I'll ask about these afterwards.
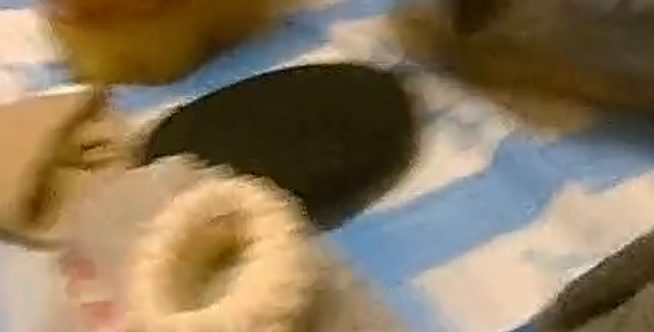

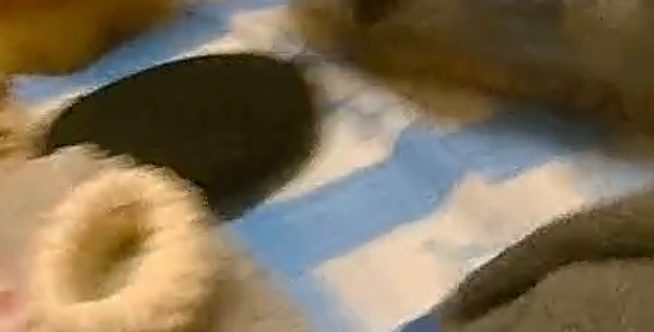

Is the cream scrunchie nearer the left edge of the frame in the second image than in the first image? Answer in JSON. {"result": "yes"}
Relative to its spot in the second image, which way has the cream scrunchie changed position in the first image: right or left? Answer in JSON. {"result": "right"}
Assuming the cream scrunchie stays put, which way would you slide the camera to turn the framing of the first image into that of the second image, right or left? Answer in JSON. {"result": "right"}
